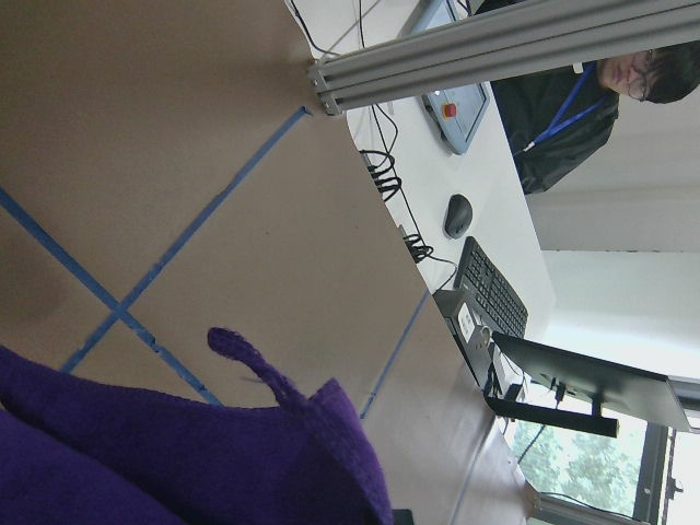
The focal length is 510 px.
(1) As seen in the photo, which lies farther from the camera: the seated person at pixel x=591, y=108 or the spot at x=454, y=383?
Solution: seated person at pixel x=591, y=108
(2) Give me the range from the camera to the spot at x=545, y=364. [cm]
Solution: 106
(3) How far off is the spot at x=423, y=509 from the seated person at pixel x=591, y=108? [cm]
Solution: 126
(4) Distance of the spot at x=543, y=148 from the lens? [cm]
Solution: 163
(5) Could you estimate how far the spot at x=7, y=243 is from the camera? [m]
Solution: 0.40
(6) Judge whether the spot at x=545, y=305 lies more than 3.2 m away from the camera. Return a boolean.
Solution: false
